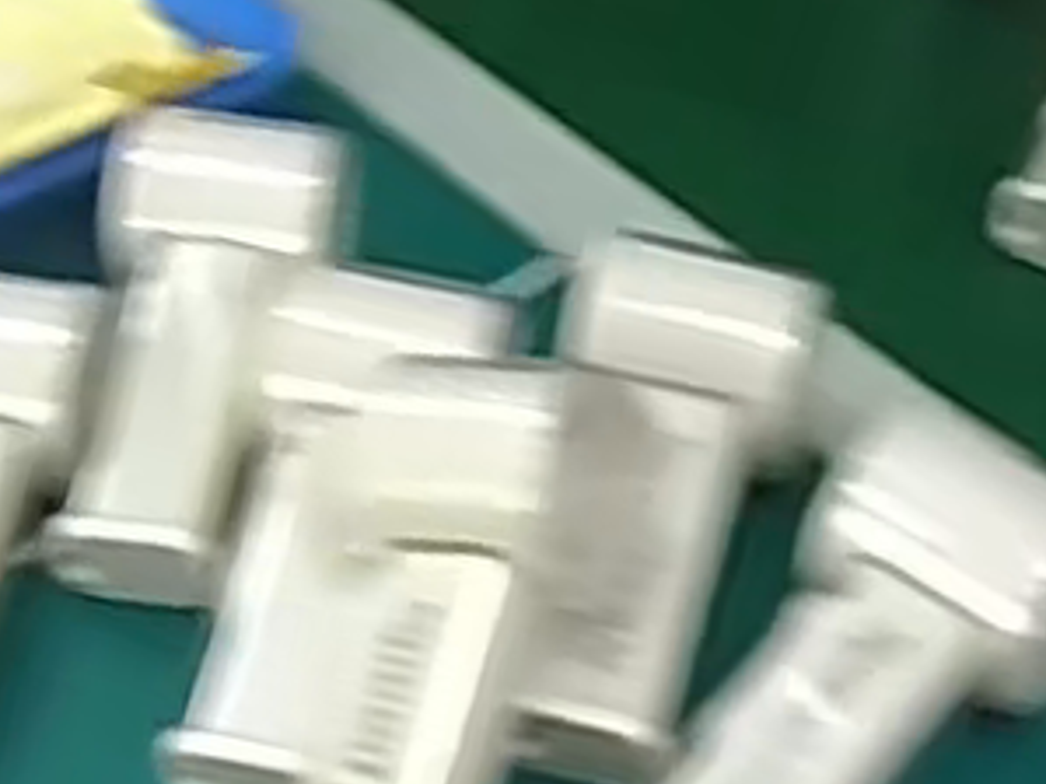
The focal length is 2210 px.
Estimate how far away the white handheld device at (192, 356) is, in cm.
59.6
